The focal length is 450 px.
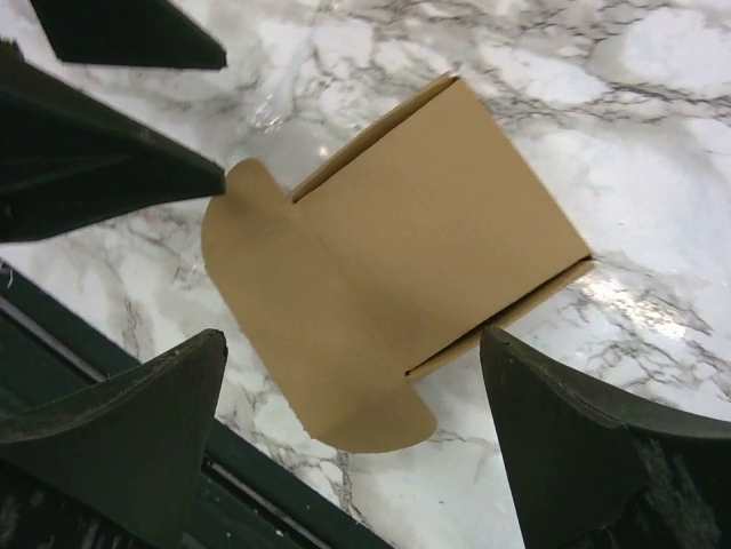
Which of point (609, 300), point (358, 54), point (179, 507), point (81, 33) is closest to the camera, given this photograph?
point (179, 507)

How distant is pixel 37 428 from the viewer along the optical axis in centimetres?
7.1

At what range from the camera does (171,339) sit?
0.311 m

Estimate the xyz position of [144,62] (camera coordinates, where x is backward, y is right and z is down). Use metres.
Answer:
(-0.217, -0.110, -0.105)

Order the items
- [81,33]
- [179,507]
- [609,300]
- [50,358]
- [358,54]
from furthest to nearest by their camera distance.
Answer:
[50,358] > [358,54] > [609,300] > [81,33] > [179,507]

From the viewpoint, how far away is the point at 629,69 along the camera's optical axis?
0.251 m

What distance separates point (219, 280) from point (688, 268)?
0.253m

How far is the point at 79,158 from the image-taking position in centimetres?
14.9

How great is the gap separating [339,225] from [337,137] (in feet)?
0.298

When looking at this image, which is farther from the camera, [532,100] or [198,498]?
[198,498]

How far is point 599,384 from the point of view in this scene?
0.092 meters

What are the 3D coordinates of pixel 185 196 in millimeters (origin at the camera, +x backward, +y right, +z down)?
(-176, -72, -32)

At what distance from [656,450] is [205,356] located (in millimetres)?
110

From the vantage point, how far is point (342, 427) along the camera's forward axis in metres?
0.223

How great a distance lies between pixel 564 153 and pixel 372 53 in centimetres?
13.3

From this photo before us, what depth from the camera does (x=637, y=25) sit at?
25.0 cm

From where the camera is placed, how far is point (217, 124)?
30.5 centimetres

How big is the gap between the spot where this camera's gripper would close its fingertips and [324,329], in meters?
0.076

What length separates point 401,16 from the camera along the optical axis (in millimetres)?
279

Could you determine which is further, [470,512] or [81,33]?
[470,512]

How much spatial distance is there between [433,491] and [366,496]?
0.140 feet

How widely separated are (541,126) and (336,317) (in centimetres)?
16.4

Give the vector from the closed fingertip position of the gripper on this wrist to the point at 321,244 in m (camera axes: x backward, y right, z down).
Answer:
(-0.075, -0.017, -0.036)

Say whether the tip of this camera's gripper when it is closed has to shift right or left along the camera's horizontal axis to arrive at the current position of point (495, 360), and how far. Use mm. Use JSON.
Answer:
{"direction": "right", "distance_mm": 43}

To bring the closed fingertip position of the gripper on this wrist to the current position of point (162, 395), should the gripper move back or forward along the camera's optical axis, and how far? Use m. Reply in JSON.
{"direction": "back", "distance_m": 0.046}

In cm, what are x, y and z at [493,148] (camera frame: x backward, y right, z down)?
(-20.7, 5.8, -5.9)
